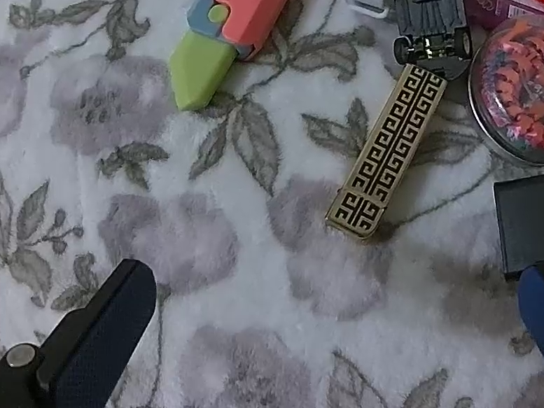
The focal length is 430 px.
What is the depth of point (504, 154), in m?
0.196
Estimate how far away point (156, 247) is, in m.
0.181
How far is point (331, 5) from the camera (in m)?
0.217
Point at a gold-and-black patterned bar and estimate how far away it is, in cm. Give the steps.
Position in the image: (357, 210)
Edge pixels: (367, 141), (409, 163)
Apparent size = √((409 - 367)² + (163 - 141)²) = 47 px
Actual size ≈ 2.0 cm
Depth = focal length × actual size / apparent size = 430 × 2.0 / 47 = 18.3 cm
